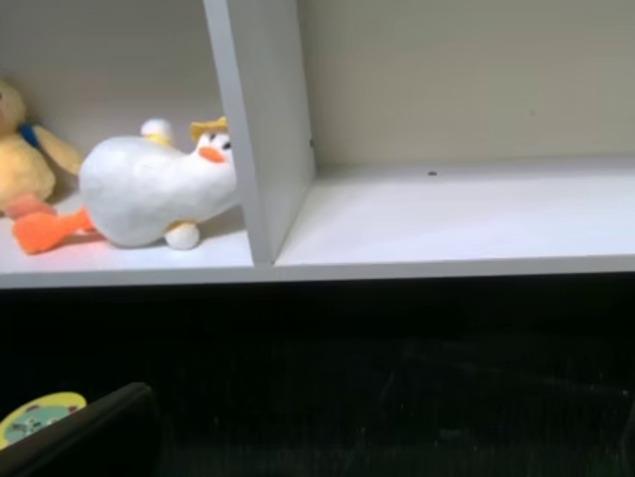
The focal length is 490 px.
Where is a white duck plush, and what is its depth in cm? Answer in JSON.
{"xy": [156, 189], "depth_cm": 32.4}
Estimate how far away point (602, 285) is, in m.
0.442
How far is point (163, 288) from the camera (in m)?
0.491
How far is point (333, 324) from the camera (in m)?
0.418
